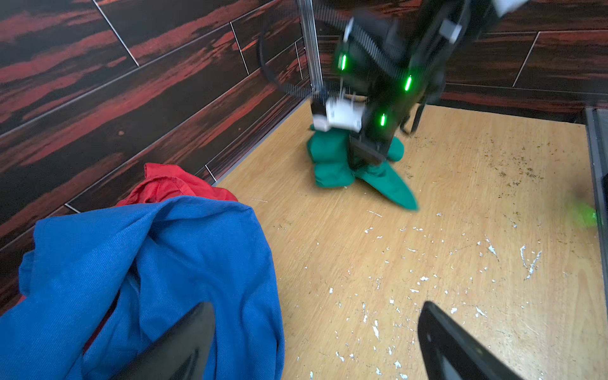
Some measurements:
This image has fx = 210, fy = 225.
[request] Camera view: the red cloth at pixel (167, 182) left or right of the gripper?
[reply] left
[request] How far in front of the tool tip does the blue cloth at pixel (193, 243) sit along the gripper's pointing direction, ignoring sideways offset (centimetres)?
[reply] 19.5
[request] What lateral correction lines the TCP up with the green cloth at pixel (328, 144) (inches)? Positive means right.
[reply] 1.7
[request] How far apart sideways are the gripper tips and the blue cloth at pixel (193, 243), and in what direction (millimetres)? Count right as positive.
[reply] -171
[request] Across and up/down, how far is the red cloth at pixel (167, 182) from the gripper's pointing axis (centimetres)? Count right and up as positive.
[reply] (-22.4, -5.6)
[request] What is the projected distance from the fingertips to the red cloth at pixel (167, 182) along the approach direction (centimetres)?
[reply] 25.5
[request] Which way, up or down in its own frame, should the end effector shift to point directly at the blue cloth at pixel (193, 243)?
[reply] down
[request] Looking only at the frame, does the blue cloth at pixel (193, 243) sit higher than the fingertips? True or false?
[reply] True.
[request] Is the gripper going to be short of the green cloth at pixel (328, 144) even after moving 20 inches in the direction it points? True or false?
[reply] False.
